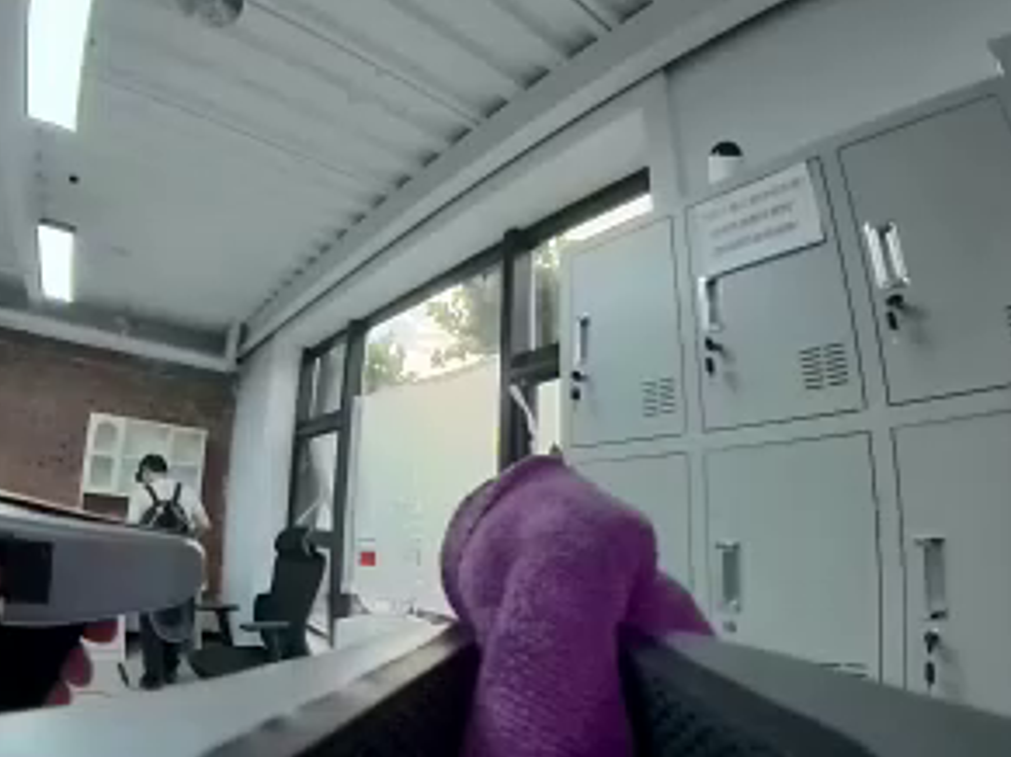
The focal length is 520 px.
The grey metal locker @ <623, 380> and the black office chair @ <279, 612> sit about 2528 mm from each other.
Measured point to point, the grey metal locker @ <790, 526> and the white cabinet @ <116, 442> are 4760 mm apart.
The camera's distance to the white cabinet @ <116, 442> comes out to 3472 mm.
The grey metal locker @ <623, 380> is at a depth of 974 mm.
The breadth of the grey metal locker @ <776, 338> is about 247 mm.
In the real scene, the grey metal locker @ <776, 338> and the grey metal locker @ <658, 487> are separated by 315 mm, point to point.
